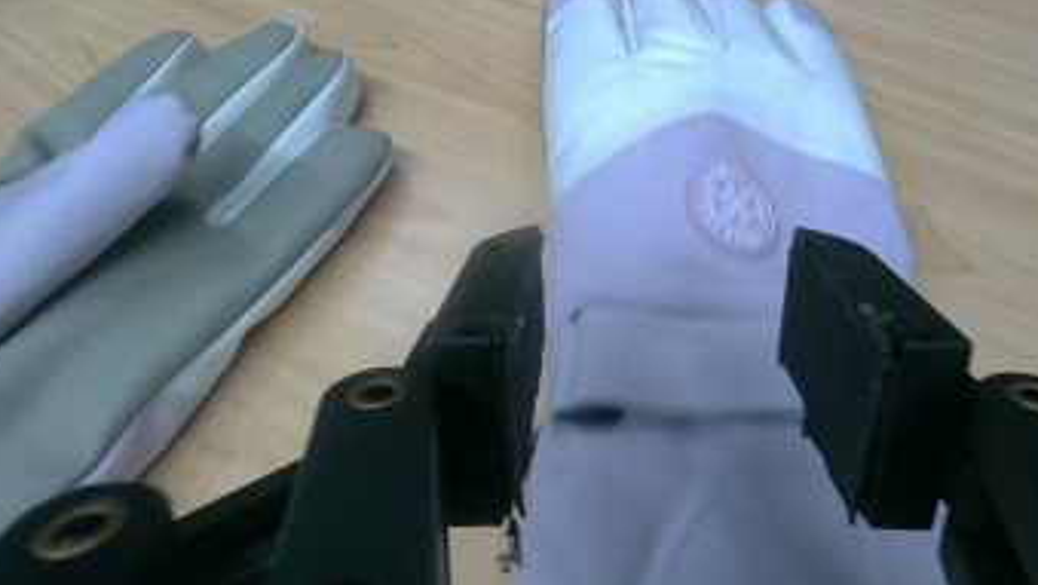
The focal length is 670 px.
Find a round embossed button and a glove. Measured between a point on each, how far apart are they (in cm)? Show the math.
Round embossed button: at (727, 200), depth: about 18.3 cm
Glove: at (711, 139), depth: about 19.3 cm
Gap across the image: about 1.9 cm
Depth gap = 19.3 - 18.3 = 1.0 cm
Total distance = sqrt(gap across the image^2 + depth gap^2) = sqrt(1.9^2 + 1.0^2) = 2.1 cm
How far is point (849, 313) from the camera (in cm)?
8.1
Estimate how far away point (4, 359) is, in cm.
16.4
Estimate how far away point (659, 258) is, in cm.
17.5
